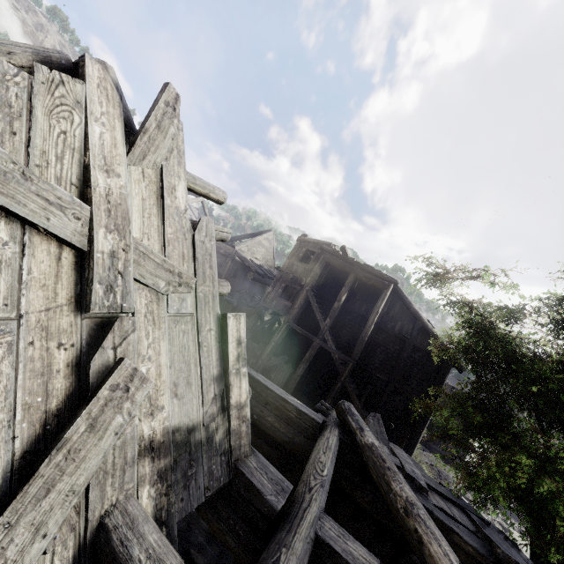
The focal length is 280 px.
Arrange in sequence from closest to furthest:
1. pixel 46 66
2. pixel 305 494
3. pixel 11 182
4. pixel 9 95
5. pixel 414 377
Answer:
pixel 11 182 → pixel 9 95 → pixel 46 66 → pixel 305 494 → pixel 414 377

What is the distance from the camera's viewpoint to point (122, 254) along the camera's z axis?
261 centimetres

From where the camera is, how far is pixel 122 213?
8.88 feet

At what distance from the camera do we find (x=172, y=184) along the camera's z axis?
3.36 meters

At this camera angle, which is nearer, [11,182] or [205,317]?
[11,182]

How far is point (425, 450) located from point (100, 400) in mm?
28026

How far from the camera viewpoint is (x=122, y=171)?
2.82 meters

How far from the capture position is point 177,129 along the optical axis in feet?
11.1

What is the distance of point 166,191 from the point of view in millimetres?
3262

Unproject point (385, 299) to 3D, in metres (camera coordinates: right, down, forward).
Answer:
(6.29, 1.04, 17.12)

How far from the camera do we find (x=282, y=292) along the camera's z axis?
1927 cm

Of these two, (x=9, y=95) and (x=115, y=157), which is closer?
(x=9, y=95)

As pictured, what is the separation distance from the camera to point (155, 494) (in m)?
2.57

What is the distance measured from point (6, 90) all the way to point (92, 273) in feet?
4.96

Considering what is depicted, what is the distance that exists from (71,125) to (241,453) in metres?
3.95

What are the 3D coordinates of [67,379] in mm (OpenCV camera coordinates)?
(-1650, 749, 2168)

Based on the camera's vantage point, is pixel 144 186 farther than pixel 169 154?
No

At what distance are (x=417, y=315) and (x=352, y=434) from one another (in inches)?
578

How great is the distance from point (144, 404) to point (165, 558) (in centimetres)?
112

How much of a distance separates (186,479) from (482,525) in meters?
6.08

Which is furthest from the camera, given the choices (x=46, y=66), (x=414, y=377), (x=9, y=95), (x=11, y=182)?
(x=414, y=377)

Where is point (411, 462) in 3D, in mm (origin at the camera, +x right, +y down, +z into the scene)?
(3137, 4349, 6805)

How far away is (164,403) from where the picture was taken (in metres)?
2.80
